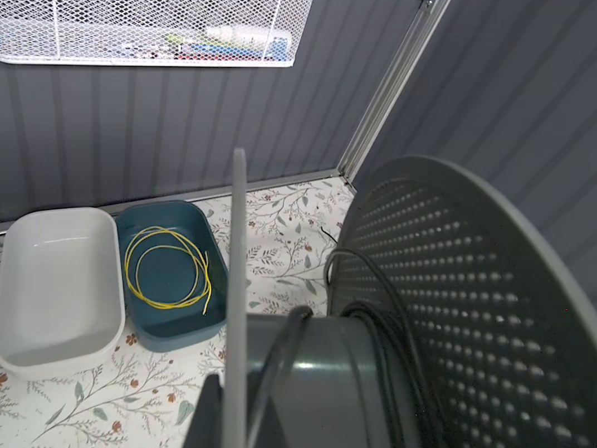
Question: How far back from the spot at pixel x=99, y=101 is the spot at pixel x=487, y=4 along the optical axis?
Answer: Close to 17.4 cm.

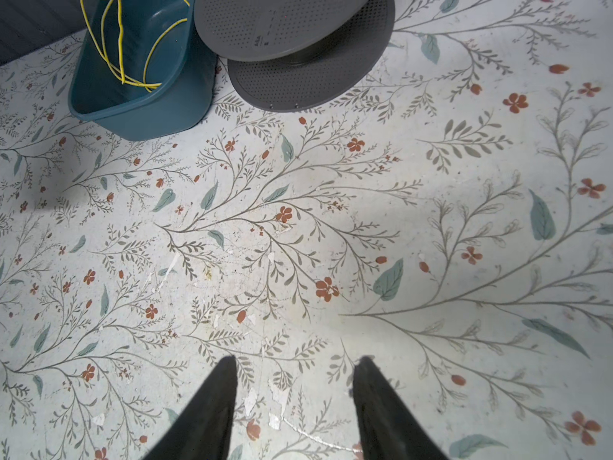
Question: How far back from the spot at pixel x=258, y=413 is the spot at pixel x=13, y=212 along the optical axis?
Answer: Close to 16.1 cm.

